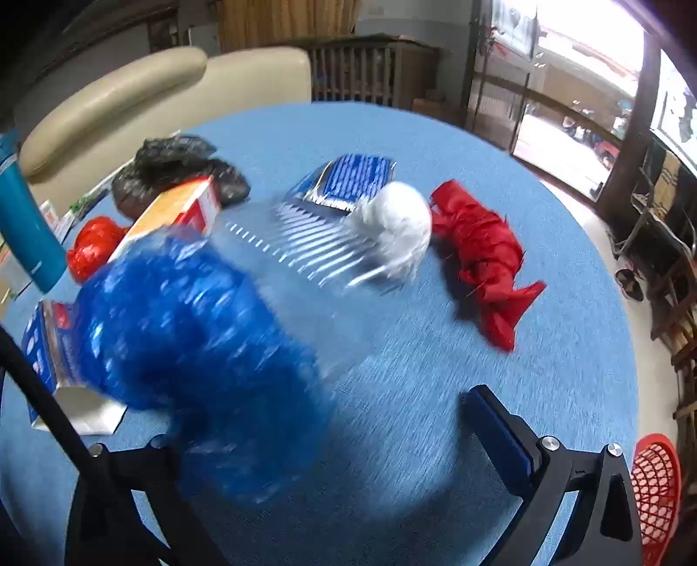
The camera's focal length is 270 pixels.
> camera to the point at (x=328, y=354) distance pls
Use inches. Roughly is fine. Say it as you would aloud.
Five inches
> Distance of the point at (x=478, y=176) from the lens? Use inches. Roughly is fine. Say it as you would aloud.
Nine inches
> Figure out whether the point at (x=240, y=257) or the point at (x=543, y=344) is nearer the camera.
The point at (x=543, y=344)
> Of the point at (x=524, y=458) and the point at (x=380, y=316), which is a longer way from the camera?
The point at (x=380, y=316)
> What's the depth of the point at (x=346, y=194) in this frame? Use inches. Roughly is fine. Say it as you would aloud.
Seven inches
